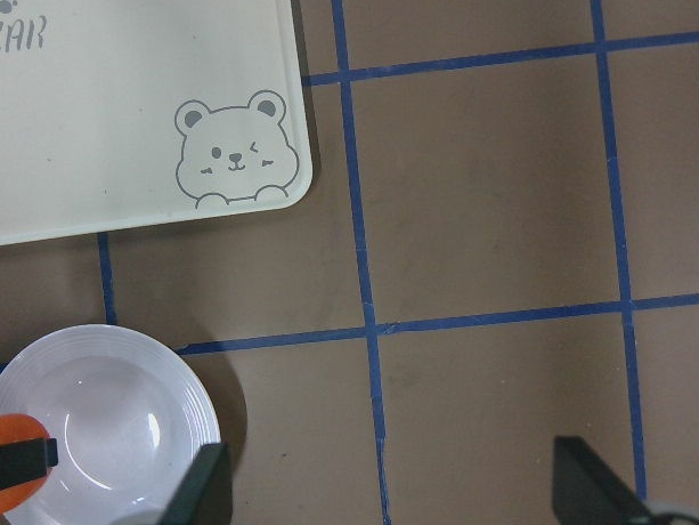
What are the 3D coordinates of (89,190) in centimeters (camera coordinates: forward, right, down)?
(50.3, -24.7, -6.9)

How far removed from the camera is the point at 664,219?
0.48m

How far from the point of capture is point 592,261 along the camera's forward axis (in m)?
0.49

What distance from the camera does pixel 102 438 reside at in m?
0.50

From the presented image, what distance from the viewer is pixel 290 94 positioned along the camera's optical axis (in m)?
0.49

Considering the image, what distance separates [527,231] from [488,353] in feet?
0.39

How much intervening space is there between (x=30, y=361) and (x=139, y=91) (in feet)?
0.88

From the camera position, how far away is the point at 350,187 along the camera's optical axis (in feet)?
1.63

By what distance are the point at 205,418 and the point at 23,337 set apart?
201 mm

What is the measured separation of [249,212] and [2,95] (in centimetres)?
26.3

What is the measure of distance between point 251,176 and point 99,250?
16.2 cm

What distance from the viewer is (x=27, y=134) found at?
0.50 meters

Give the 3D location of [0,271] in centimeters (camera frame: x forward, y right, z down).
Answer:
(51.0, -33.7, 0.8)

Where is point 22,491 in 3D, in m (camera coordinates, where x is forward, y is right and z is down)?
(0.373, -0.232, 0.162)

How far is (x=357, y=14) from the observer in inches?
19.30

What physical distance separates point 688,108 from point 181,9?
47.5cm

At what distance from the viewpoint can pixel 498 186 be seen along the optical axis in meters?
0.49

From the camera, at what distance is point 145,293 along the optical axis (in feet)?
1.66
